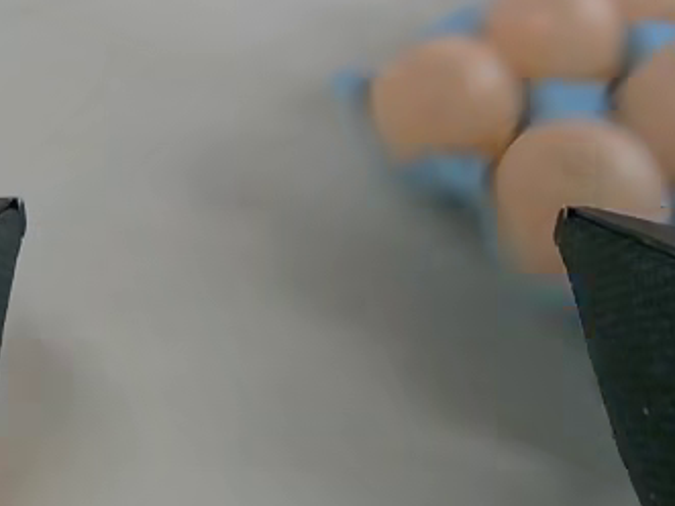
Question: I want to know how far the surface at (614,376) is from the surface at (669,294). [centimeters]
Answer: Around 1.5 cm.

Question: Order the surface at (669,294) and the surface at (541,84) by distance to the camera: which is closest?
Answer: The surface at (669,294), by the look of it.

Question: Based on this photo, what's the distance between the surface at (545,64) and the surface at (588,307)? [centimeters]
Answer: About 12.4 cm apart.

